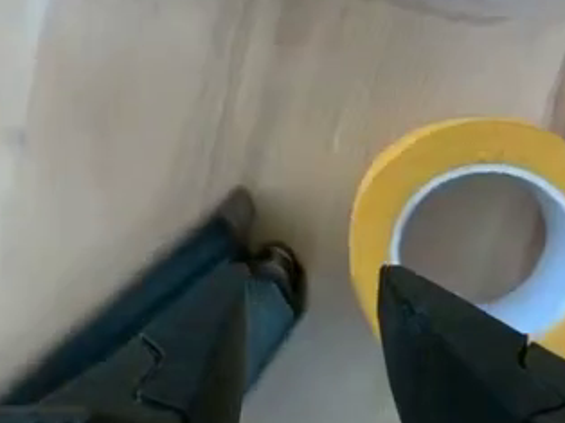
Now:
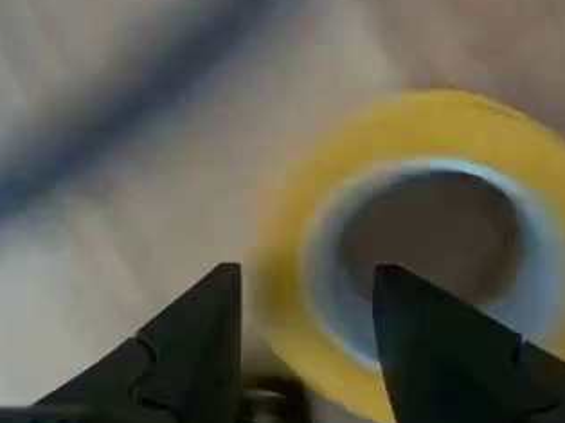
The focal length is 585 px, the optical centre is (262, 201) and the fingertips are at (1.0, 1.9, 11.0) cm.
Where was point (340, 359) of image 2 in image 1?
[381, 253]
